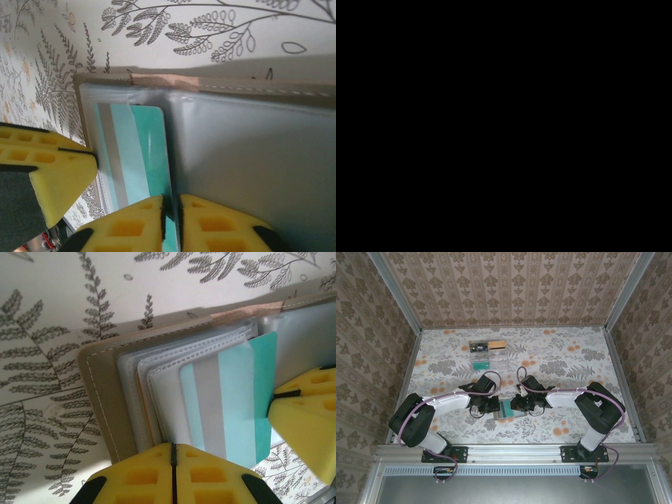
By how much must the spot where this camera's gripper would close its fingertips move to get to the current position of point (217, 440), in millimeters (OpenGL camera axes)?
(22, 3, -8)

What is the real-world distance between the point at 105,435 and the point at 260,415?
82 mm

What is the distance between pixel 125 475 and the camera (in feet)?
0.217

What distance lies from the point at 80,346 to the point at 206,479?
6.5 centimetres

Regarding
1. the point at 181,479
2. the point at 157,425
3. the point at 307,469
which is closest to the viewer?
the point at 181,479

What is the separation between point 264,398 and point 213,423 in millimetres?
35

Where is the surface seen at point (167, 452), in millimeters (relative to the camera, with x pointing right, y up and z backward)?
(-1, -29, -80)

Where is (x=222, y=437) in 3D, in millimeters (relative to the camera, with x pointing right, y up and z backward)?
(27, -29, -102)

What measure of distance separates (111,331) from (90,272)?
2.0cm

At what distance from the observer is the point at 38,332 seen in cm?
6.7

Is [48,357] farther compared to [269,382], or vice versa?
[269,382]

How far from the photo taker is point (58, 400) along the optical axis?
0.077 metres

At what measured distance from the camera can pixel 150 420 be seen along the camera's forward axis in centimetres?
8.3

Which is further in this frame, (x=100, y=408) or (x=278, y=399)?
(x=278, y=399)

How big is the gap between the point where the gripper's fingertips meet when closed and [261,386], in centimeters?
5.6

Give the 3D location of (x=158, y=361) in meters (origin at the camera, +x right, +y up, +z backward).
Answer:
(-0.004, 0.006, -0.075)

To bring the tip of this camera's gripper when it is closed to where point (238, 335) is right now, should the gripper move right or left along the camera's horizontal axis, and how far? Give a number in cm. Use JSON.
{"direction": "right", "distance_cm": 2.7}

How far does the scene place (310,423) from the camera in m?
0.092

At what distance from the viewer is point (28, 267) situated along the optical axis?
0.199 ft

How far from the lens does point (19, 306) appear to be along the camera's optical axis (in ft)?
0.205

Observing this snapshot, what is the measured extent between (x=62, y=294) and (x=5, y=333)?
0.070 feet

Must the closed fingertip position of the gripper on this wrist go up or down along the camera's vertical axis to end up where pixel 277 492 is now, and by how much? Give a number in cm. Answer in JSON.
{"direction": "down", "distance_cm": 7.6}

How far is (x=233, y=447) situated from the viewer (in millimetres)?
110

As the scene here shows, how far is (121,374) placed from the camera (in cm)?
7.7

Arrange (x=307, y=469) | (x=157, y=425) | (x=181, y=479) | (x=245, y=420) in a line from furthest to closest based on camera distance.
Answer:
(x=307, y=469)
(x=245, y=420)
(x=157, y=425)
(x=181, y=479)

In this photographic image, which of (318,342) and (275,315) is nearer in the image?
(275,315)

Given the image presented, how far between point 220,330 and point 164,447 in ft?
0.180
